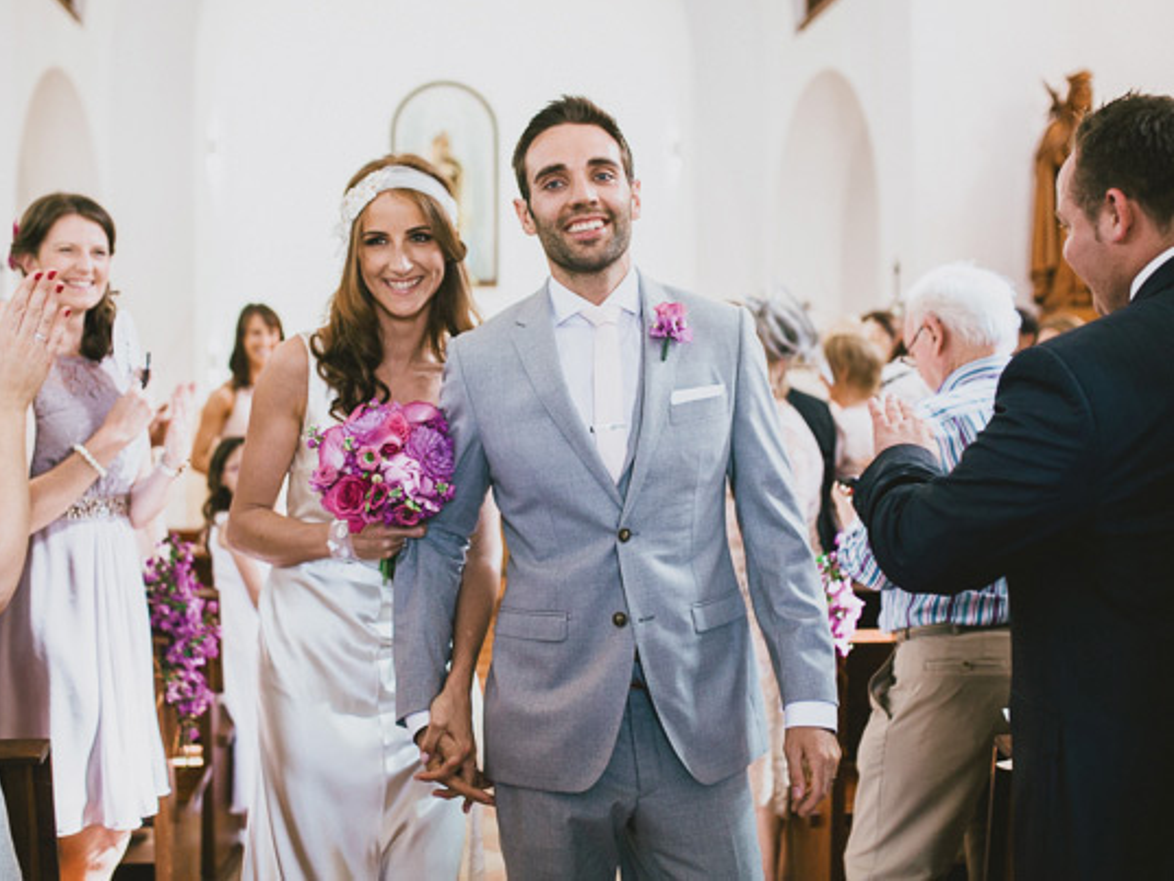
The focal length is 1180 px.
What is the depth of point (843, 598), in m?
3.307
